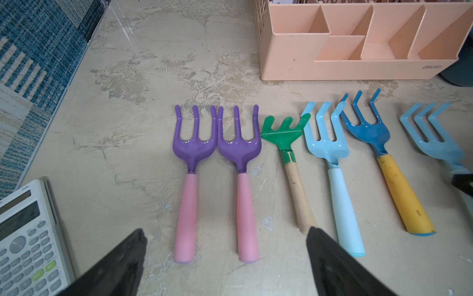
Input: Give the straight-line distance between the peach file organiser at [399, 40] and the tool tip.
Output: 0.423 m
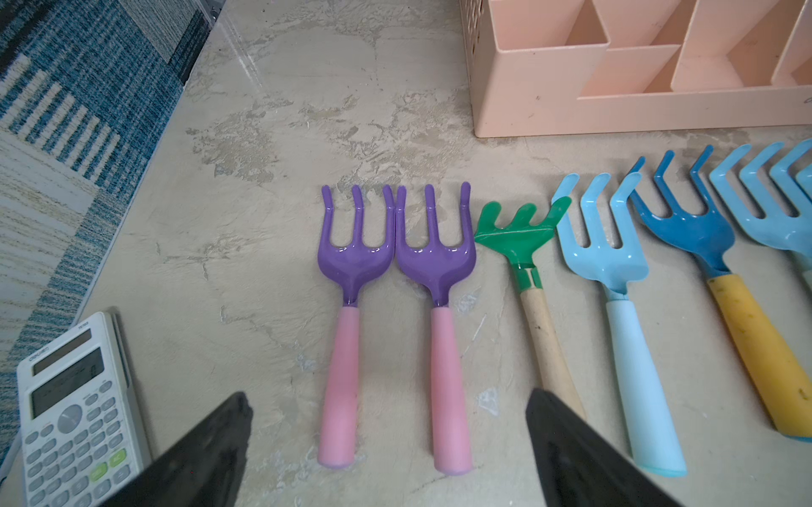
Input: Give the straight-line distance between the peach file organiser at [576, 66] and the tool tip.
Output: 0.270 m
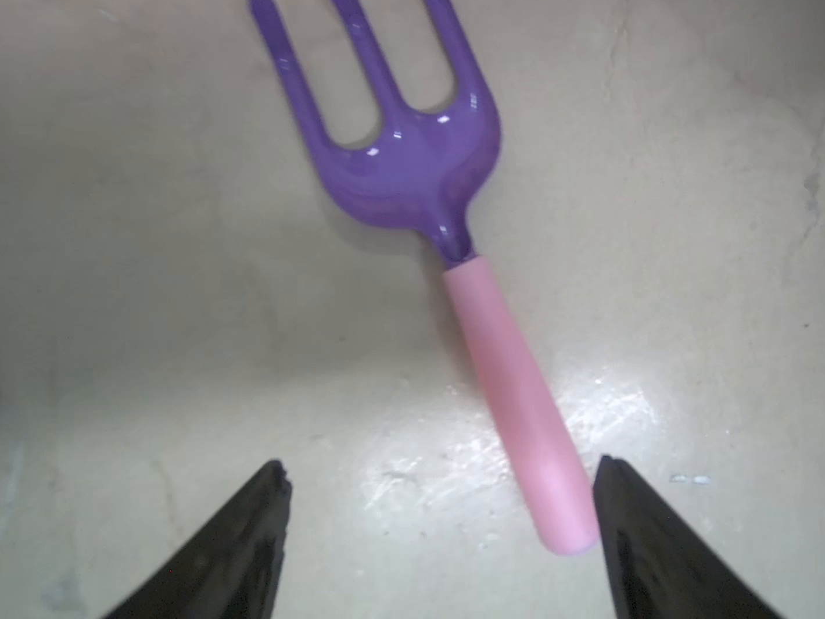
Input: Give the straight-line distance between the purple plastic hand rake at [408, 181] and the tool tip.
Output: 0.092 m
